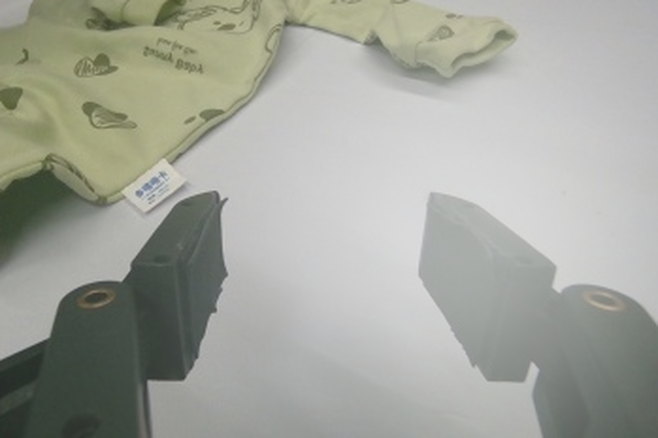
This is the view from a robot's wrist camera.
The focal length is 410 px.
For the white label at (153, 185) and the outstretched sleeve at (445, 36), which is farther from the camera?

outstretched sleeve

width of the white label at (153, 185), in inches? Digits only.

1.0

